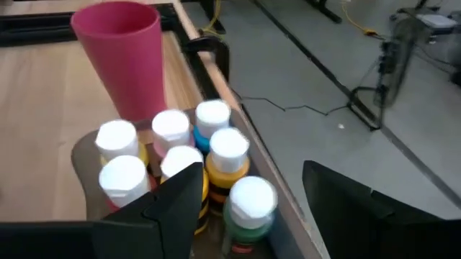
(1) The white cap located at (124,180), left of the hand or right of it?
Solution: left
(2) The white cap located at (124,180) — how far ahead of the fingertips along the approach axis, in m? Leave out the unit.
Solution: 0.026
